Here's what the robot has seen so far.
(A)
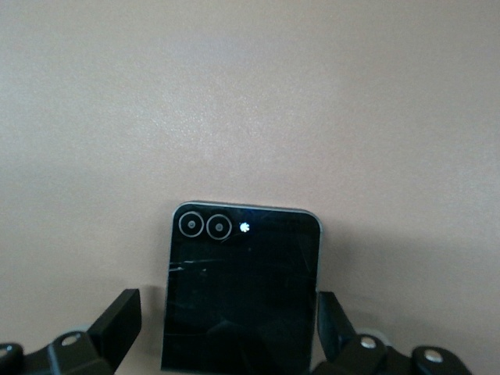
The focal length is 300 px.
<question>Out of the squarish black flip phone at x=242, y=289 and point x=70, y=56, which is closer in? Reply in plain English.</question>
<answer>The squarish black flip phone at x=242, y=289 is closest.</answer>
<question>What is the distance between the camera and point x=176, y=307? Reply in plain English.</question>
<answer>14.3 cm, roughly.</answer>
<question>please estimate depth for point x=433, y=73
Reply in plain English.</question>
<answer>Somewhere near 15.6 cm.</answer>
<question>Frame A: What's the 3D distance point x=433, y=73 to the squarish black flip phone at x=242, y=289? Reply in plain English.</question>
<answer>Roughly 14.7 cm.</answer>
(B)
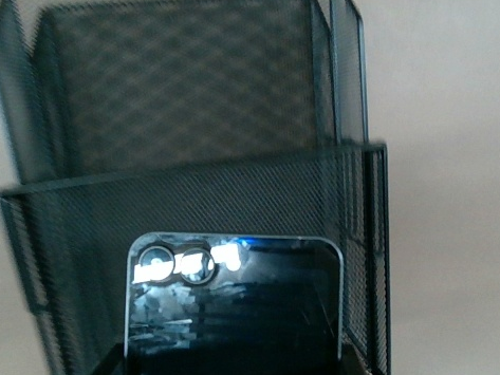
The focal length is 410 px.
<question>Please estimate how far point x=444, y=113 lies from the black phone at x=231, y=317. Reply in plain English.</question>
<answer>Straight line: 39.5 cm.</answer>
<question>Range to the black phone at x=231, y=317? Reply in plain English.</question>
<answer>It's 13.5 cm away.</answer>
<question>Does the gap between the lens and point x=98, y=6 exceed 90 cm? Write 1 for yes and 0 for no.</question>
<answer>0</answer>
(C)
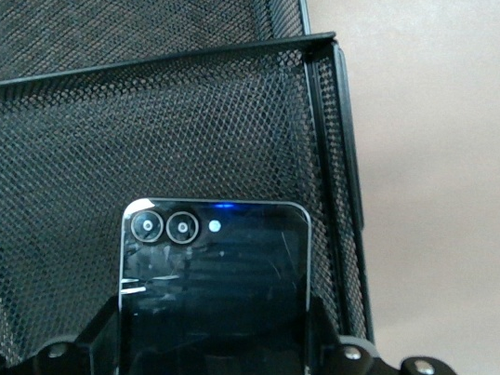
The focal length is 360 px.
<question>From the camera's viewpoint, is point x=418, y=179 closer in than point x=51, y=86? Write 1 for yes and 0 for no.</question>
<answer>0</answer>
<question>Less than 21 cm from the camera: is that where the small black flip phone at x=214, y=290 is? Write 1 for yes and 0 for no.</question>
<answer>1</answer>
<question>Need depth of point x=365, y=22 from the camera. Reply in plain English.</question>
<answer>Its depth is about 29.0 cm.</answer>
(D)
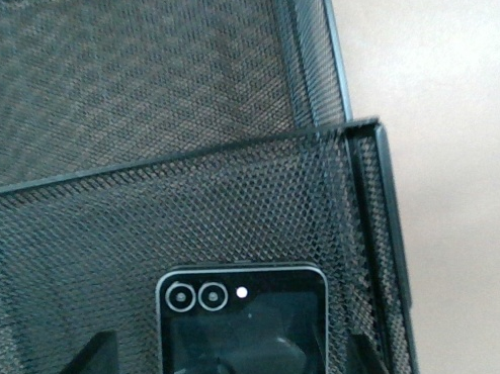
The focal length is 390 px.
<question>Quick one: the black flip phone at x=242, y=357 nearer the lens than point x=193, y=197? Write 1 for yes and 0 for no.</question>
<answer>1</answer>
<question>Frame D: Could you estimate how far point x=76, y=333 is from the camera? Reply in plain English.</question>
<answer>Maybe 29.4 cm.</answer>
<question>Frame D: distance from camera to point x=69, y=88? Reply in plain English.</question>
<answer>28.4 cm, roughly.</answer>
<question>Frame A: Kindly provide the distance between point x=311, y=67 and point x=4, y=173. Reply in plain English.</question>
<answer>17.7 cm</answer>
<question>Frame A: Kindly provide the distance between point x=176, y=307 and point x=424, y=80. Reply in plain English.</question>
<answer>They're about 16.9 cm apart.</answer>
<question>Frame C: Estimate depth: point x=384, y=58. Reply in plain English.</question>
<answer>Around 29.7 cm.</answer>
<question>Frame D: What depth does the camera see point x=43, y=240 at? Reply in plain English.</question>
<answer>29.0 cm from the camera.</answer>
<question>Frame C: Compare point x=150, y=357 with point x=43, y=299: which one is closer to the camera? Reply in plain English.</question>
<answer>Going with point x=150, y=357.</answer>
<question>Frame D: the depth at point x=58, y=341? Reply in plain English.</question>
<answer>Close to 29.3 cm.</answer>
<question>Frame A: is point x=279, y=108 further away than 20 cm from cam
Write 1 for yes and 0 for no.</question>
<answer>0</answer>
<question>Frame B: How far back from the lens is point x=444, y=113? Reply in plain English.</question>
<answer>That's 44.0 cm.</answer>
